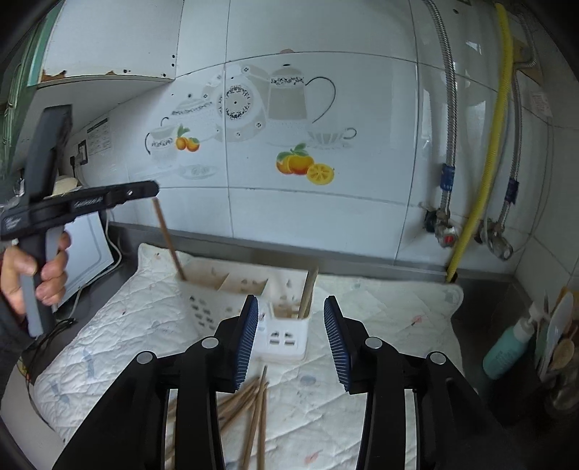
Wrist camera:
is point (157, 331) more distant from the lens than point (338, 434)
Yep.

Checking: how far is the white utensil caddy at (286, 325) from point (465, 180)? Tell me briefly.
Straight line: 0.372 m.

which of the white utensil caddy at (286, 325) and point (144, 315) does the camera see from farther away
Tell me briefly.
Point (144, 315), by depth.

